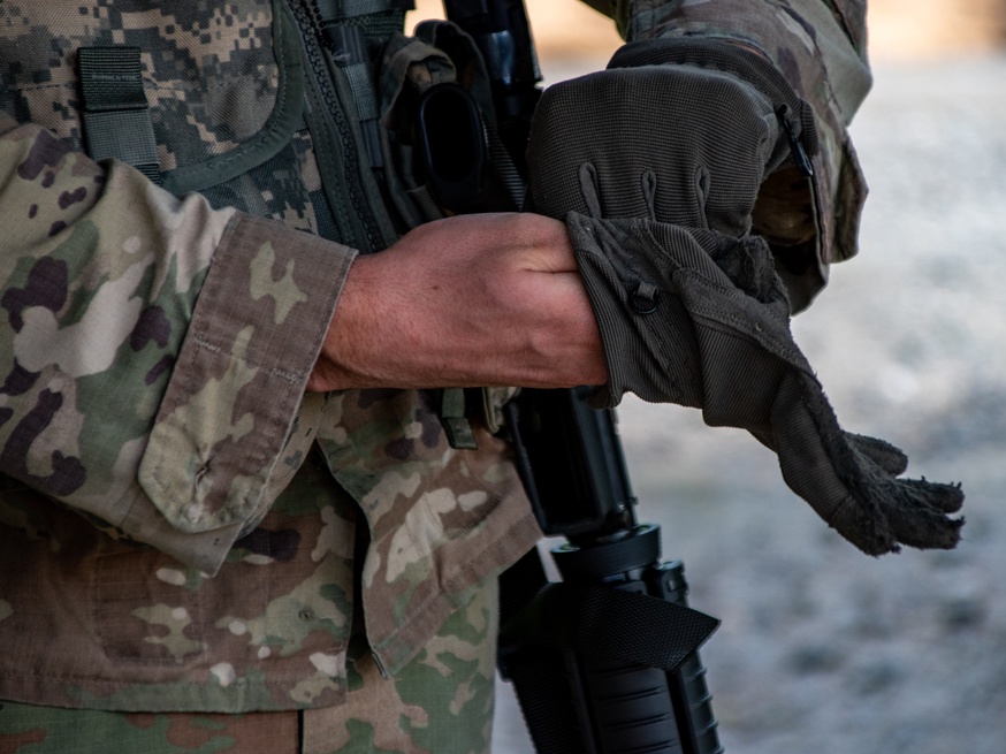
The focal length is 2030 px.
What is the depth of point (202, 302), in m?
0.75
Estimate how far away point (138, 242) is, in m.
0.75
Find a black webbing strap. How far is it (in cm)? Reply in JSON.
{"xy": [116, 108], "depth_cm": 81.2}
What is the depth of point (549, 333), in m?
0.77
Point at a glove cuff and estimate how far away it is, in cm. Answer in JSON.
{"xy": [726, 65], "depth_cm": 84.5}
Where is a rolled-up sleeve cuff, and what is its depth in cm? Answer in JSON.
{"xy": [236, 387], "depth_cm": 75.5}
